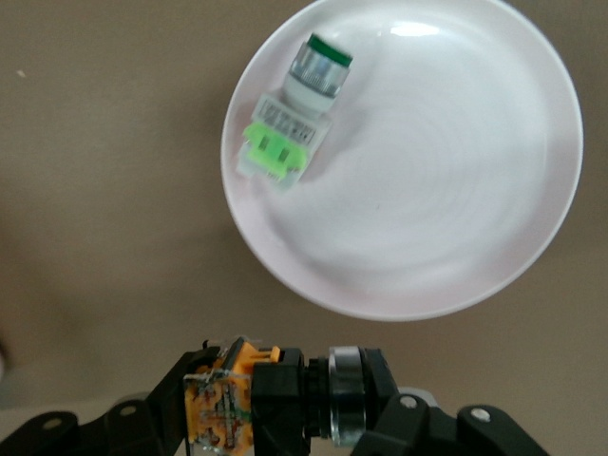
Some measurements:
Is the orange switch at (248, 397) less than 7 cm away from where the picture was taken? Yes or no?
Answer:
no
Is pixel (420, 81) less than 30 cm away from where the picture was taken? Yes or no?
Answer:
yes
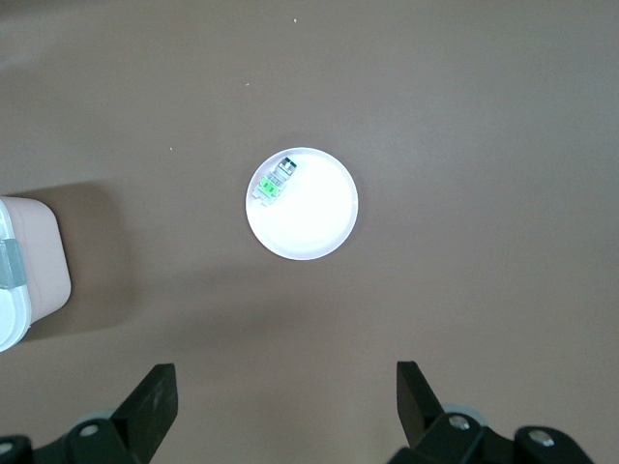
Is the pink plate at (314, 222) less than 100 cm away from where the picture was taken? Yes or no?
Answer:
yes
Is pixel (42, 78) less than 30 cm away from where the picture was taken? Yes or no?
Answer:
no
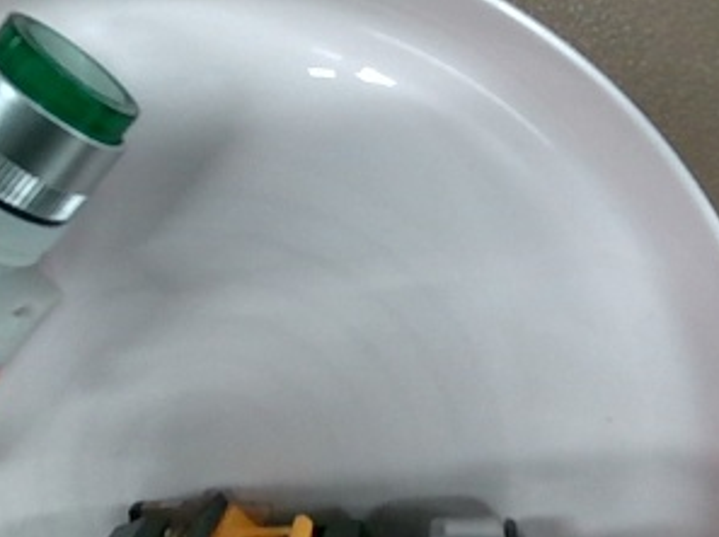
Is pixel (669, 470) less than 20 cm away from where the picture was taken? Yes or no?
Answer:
yes
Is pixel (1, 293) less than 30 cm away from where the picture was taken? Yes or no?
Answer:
yes
